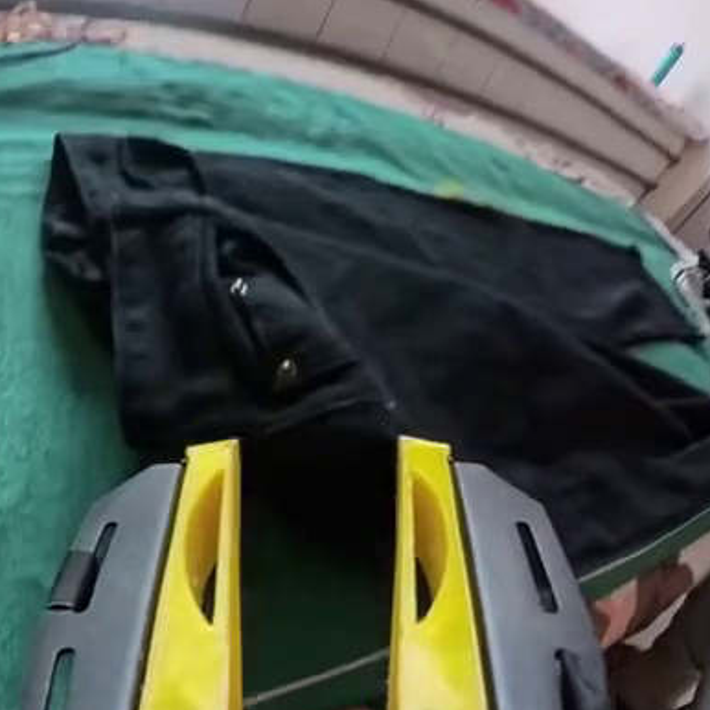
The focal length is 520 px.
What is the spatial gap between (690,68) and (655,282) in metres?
2.58

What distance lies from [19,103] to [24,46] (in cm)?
15.7

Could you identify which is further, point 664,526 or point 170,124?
point 170,124

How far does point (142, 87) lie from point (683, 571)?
82.8 centimetres

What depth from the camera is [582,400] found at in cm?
46.5

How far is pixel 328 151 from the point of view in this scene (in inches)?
27.22

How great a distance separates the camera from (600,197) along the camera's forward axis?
4.052 ft

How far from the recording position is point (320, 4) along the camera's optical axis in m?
1.38

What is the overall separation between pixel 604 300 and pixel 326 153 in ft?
1.46

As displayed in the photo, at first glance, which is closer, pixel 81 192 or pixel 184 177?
pixel 81 192

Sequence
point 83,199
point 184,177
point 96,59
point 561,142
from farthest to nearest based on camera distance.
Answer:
1. point 561,142
2. point 96,59
3. point 184,177
4. point 83,199

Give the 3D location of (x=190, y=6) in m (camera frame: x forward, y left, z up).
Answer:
(1.224, 0.421, 0.969)

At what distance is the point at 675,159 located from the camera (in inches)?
104.51

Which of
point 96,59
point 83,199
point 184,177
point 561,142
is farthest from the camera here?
point 561,142

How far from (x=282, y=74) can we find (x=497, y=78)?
1.32m

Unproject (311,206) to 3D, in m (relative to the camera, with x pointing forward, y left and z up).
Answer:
(0.508, 0.041, 0.147)

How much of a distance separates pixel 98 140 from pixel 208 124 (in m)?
0.21

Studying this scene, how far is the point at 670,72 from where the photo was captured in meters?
2.57

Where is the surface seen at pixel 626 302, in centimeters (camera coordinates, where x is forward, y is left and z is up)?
(76.3, -42.5, 9.5)

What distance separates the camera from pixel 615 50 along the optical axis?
2738 mm

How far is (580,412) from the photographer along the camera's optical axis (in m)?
0.46

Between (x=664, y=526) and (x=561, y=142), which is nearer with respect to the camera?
(x=664, y=526)

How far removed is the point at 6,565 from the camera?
7.62 inches
